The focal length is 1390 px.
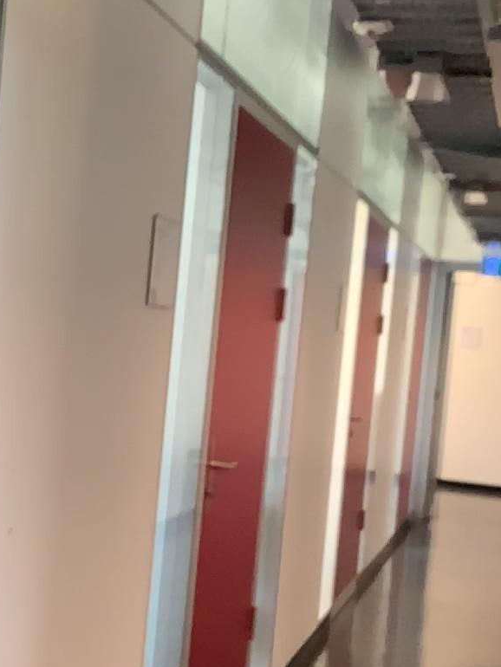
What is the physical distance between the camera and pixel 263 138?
436 cm

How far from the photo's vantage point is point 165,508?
11.8 feet

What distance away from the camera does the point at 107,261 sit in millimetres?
3001

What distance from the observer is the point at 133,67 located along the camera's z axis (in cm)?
301

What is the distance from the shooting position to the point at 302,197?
496 centimetres

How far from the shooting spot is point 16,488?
8.29ft

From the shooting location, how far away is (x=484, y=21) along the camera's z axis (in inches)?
152

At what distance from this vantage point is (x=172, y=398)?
11.7 feet
